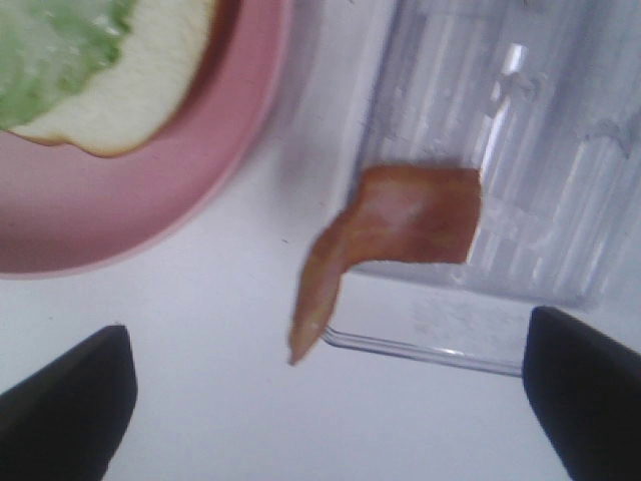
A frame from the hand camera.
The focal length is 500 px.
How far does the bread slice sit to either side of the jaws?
0.067 m left.
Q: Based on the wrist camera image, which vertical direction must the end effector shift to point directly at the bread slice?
Up.
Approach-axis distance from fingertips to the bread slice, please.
Around 0.083 m.
